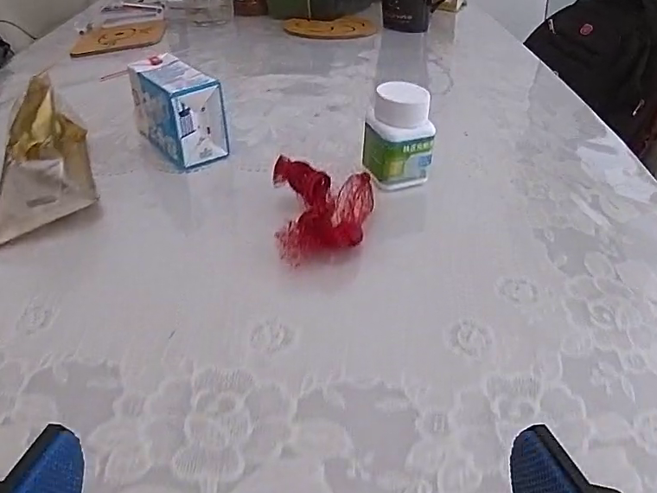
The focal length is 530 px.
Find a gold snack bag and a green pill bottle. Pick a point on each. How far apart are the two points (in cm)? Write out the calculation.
Gold snack bag: pixel (42, 172), depth ≈ 30.2 cm
Green pill bottle: pixel (400, 137), depth ≈ 33.7 cm
Offset across the image ≈ 22.9 cm
Depth offset = 33.7 − 30.2 = 3.5 cm
Distance = √(offset across the image² + depth offset²) = √(22.9² + 3.5²) = 23.2 cm
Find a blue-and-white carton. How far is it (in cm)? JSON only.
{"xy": [181, 120], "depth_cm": 36.9}
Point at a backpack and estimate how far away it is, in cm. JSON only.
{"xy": [625, 60], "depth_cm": 75.8}
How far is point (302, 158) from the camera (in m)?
0.404
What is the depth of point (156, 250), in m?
0.321
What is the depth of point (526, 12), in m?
1.136
